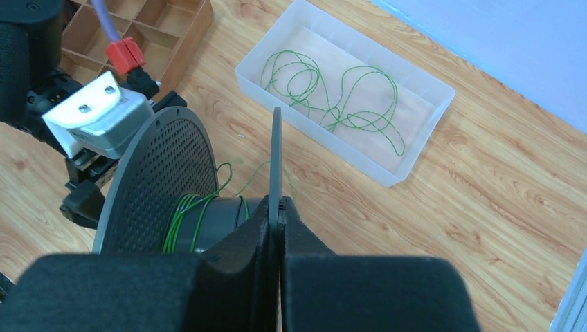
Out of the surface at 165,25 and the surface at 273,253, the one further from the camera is the surface at 165,25.
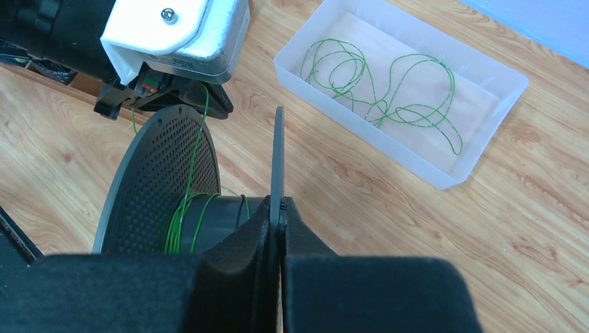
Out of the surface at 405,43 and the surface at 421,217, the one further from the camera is the surface at 405,43.
